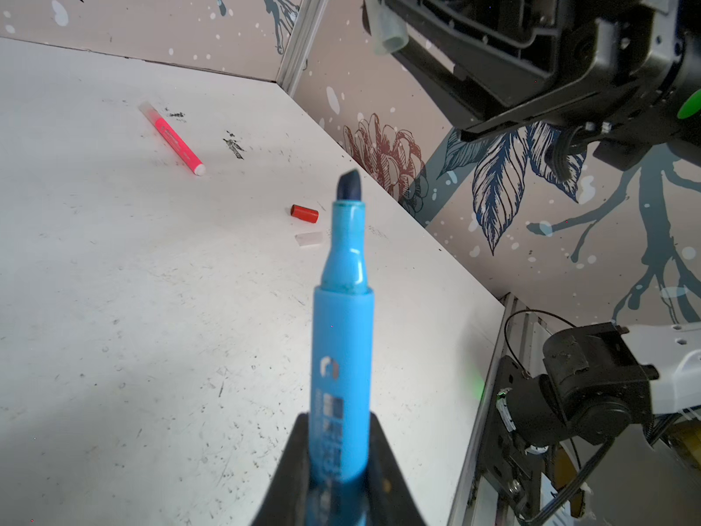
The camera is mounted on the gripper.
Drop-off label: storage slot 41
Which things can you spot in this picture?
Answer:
A blue marker, a pink pen, a small red cap, a white table, patterned wallpaper and some robot parts are in view.
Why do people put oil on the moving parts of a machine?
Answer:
Oil reduces friction, so the parts move smoothly and wear out more slowly.
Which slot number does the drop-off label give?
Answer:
Slot 41
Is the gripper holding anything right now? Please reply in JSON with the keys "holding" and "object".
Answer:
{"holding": true, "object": "blue marker"}
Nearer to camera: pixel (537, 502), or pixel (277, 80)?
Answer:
pixel (537, 502)
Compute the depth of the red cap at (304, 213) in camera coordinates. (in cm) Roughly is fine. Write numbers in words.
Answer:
forty-two centimetres
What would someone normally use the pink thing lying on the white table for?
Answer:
Writing or colouring
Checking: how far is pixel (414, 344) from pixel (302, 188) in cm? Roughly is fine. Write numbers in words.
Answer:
twenty-eight centimetres
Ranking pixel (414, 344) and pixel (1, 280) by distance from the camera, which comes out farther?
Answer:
pixel (414, 344)
